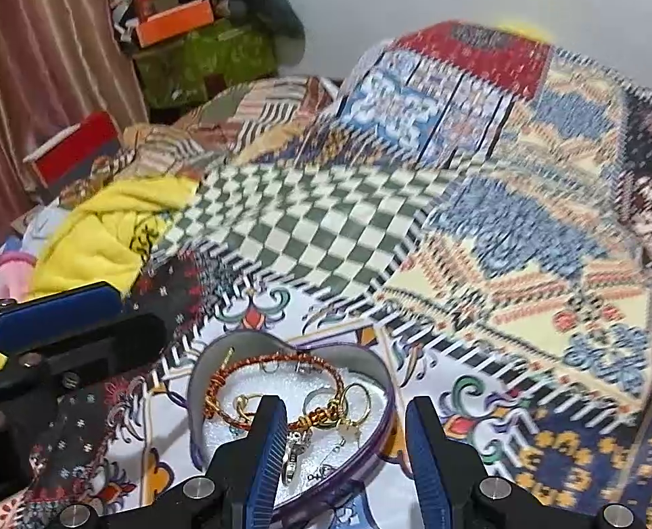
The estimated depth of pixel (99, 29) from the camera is 1.347 meters.
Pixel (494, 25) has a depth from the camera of 1.117 meters.
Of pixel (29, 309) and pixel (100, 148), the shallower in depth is pixel (29, 309).
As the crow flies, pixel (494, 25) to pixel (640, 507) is 1.388 meters.
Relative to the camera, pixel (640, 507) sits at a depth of 0.136 meters.
